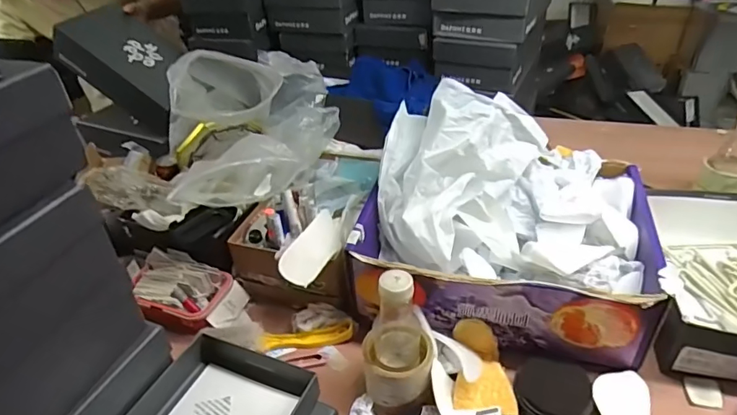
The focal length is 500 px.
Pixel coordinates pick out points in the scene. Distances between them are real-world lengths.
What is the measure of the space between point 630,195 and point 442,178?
277 mm

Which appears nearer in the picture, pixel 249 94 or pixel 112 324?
pixel 112 324

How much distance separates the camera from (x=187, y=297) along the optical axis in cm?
77.0

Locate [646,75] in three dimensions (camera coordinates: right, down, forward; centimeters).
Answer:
(142.7, -67.9, 254.9)

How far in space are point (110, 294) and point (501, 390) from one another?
47.2 centimetres

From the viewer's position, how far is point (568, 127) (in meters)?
1.285

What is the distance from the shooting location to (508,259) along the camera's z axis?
2.357 ft

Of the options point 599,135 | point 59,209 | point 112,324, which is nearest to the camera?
point 59,209

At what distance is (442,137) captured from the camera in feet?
2.344

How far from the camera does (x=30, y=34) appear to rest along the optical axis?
55.75 inches

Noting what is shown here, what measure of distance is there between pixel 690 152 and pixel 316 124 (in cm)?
85.2

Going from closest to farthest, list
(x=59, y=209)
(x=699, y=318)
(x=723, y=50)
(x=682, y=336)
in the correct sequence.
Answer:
(x=59, y=209)
(x=682, y=336)
(x=699, y=318)
(x=723, y=50)

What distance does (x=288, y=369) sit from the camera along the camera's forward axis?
1.962ft

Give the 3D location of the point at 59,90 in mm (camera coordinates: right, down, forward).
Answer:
(-255, -96, 409)

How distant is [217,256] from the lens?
787 millimetres

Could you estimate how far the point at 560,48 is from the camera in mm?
2485

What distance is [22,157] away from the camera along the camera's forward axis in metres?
0.389

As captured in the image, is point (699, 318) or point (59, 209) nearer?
point (59, 209)

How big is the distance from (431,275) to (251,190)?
387 mm

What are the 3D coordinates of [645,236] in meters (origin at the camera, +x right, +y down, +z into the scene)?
(0.373, 0.039, 0.668)

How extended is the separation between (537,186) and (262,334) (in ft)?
1.547

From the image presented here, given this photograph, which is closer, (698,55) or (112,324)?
(112,324)

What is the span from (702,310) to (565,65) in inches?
80.33
